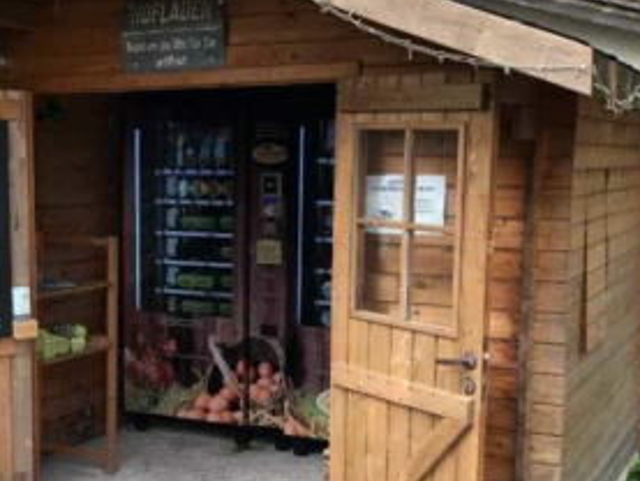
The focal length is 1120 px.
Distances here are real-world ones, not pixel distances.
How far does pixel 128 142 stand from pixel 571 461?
3.37 m

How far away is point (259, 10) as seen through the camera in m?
4.71

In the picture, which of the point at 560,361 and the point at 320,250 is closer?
the point at 560,361

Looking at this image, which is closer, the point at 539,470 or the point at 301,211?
the point at 539,470

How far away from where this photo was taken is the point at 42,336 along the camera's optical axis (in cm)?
575

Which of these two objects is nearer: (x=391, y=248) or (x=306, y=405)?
(x=391, y=248)

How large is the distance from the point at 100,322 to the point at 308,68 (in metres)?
2.77

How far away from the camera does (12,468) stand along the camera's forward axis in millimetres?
5164

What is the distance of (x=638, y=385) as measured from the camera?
22.5 ft

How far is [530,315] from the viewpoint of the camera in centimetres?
444

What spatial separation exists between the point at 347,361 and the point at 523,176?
98 centimetres

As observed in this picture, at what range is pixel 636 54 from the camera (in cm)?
689

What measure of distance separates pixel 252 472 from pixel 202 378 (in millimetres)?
879

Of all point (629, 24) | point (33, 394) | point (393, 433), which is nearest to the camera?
point (393, 433)

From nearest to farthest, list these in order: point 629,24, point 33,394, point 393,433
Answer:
point 393,433, point 33,394, point 629,24

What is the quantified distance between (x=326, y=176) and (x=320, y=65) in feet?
6.83

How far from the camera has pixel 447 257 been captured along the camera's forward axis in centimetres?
417

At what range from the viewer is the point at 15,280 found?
16.9ft

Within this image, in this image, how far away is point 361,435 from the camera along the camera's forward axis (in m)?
4.47

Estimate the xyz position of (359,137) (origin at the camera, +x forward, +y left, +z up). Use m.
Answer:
(4.36, -0.15, 0.39)

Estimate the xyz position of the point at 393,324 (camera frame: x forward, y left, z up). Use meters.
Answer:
(4.29, -0.27, -0.32)

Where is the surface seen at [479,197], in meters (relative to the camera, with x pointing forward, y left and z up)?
(3.98, -0.54, 0.15)

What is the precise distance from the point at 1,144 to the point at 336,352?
182 centimetres
